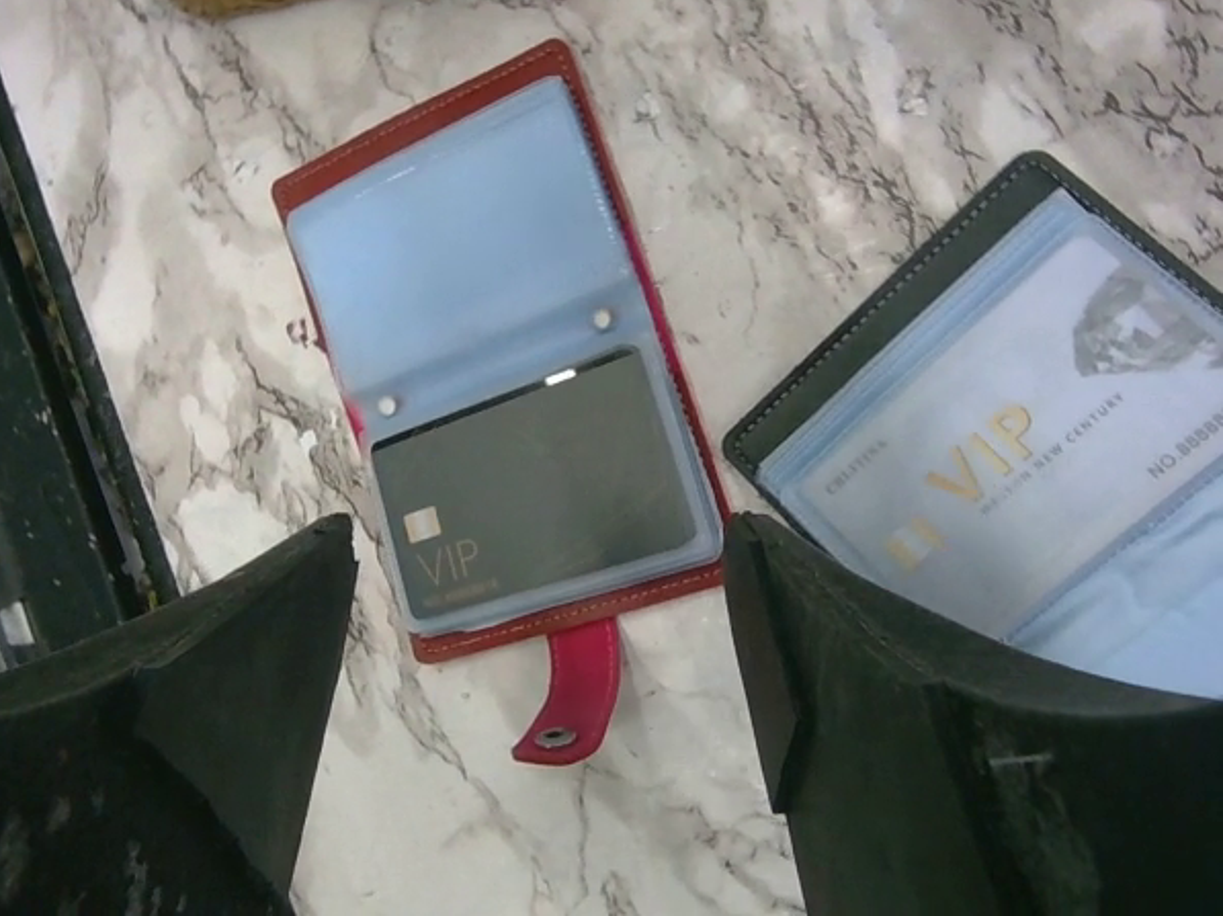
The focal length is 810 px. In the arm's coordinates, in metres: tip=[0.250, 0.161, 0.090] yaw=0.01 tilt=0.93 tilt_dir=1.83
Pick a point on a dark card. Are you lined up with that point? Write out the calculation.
Dark card: at (529, 490)
Spot straight below the gripper: (632, 508)
Offset right in the picture: about -0.029 m
Offset up in the picture: about 0.004 m
Picture right, in the arm's axes = (cos(yaw), sin(yaw)) = (cos(0.01), sin(0.01)) = (1.000, 0.010)
Picture up, in the arm's axes = (-sin(yaw), cos(yaw)) = (-0.010, 1.000)
Move = offset right * picture right + offset up * picture up = -0.029 * (1.000, 0.010) + 0.004 * (-0.010, 1.000) = (-0.029, 0.004) m
Goal = tip + move = (0.250, 0.161) + (-0.029, 0.004) = (0.221, 0.165) m
Length of the move = sqrt((-0.029)^2 + 0.004^2) = 0.029 m
Lined up (within 0.02 m)? 0.029 >= 0.02, so no
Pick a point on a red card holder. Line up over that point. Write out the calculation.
Red card holder: at (552, 60)
Spot straight below the gripper: (632, 508)
Offset right in the picture: about -0.024 m
Offset up in the picture: about 0.125 m
Picture right, in the arm's axes = (cos(yaw), sin(yaw)) = (cos(0.01), sin(0.01)) = (1.000, 0.010)
Picture up, in the arm's axes = (-sin(yaw), cos(yaw)) = (-0.010, 1.000)
Move = offset right * picture right + offset up * picture up = -0.024 * (1.000, 0.010) + 0.125 * (-0.010, 1.000) = (-0.025, 0.125) m
Goal = tip + move = (0.250, 0.161) + (-0.025, 0.125) = (0.225, 0.286) m
Length of the move = sqrt((-0.025)^2 + 0.125^2) = 0.127 m
Already lined up (within 0.02 m)? 0.127 >= 0.02, so no
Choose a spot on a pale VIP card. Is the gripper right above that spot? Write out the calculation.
Pale VIP card: at (1070, 412)
Spot straight below the gripper: (632, 508)
Offset right in the picture: about 0.101 m
Offset up in the picture: about 0.022 m
Picture right, in the arm's axes = (cos(yaw), sin(yaw)) = (cos(0.01), sin(0.01)) = (1.000, 0.010)
Picture up, in the arm's axes = (-sin(yaw), cos(yaw)) = (-0.010, 1.000)
Move = offset right * picture right + offset up * picture up = 0.101 * (1.000, 0.010) + 0.022 * (-0.010, 1.000) = (0.101, 0.023) m
Goal = tip + move = (0.250, 0.161) + (0.101, 0.023) = (0.351, 0.184) m
Length of the move = sqrt(0.101^2 + 0.023^2) = 0.104 m
Lined up (within 0.02 m)? 0.104 >= 0.02, so no
